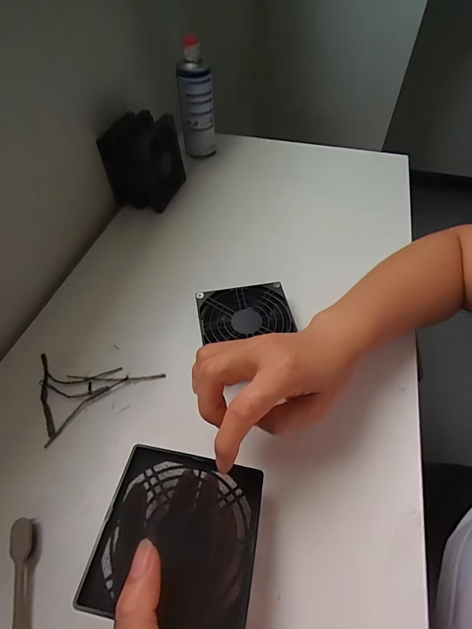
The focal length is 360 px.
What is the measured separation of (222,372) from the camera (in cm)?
23.2

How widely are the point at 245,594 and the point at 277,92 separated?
0.640 m

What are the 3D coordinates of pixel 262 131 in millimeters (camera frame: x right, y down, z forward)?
(52, -360, 711)

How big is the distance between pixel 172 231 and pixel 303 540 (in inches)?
22.86

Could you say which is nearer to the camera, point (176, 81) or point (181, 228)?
point (176, 81)

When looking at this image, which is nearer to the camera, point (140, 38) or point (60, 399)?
point (60, 399)

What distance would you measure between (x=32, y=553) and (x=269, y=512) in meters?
0.174

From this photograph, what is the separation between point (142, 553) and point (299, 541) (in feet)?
0.414

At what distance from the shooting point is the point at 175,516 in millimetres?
241

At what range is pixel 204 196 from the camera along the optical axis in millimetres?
679

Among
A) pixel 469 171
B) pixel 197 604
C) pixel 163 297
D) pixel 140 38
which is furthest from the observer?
pixel 469 171

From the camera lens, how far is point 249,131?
71.4cm

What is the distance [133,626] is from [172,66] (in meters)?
0.587

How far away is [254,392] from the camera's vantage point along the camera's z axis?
22.8 centimetres

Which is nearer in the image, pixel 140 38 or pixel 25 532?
pixel 25 532

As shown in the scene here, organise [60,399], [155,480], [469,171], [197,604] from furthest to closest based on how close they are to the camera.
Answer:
[469,171]
[60,399]
[155,480]
[197,604]

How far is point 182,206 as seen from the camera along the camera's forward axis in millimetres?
682

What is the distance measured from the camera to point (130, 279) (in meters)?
0.716

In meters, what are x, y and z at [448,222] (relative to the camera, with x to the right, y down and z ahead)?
(1.181, -0.510, 2.010)

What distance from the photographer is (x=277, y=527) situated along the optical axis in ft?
0.899

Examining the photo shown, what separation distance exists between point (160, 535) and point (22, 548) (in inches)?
4.14

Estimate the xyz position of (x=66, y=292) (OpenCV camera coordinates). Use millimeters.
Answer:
(-307, -39, 655)

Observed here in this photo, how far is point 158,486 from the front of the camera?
0.831ft
